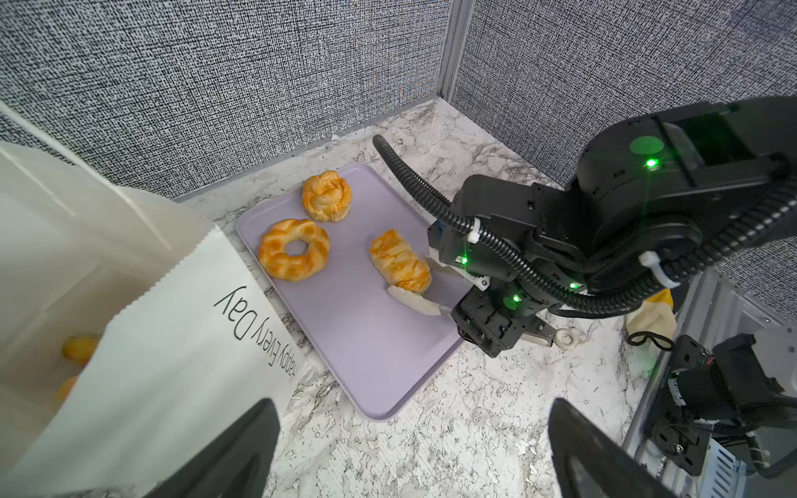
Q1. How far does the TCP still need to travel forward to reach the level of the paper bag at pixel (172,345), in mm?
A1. Approx. 47 mm.

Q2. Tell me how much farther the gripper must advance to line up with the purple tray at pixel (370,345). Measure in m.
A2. Roughly 0.23 m ahead of the tips.

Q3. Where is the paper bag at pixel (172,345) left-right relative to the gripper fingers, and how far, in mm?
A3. Approximately 120 mm left.

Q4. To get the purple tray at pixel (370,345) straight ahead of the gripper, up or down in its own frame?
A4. Move down.

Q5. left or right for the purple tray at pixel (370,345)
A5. Easy: left.

